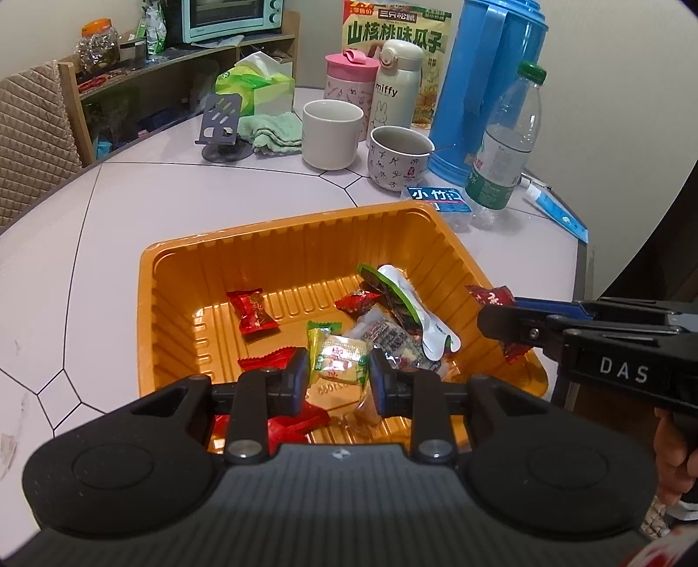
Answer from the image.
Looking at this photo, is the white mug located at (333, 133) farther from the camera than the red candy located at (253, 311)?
Yes.
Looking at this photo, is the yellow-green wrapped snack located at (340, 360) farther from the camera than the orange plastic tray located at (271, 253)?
No.
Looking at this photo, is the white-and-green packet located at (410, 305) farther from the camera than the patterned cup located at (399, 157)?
No.
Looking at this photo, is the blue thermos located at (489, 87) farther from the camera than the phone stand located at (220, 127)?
No.
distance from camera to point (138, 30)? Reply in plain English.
The estimated depth of point (138, 30) from the camera is 31.0 inches.
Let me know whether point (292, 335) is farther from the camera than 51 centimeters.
No.
